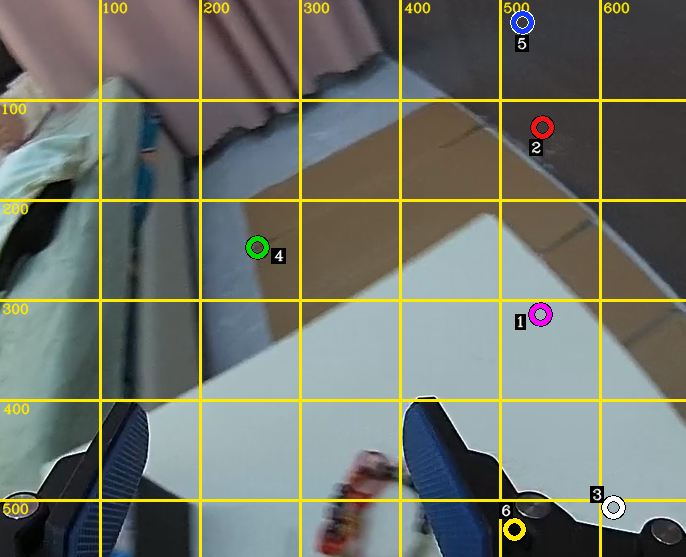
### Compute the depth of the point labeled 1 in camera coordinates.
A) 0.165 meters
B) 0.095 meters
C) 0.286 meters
C)

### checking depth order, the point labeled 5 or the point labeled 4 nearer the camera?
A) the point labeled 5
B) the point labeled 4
A)

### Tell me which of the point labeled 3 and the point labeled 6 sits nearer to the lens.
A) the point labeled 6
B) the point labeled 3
A)

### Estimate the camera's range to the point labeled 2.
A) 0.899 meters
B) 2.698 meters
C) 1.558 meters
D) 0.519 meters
A)

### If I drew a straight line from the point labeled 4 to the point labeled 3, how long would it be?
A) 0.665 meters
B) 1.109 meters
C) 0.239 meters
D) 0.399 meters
B)

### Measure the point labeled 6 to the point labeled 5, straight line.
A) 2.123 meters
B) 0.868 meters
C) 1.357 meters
B)

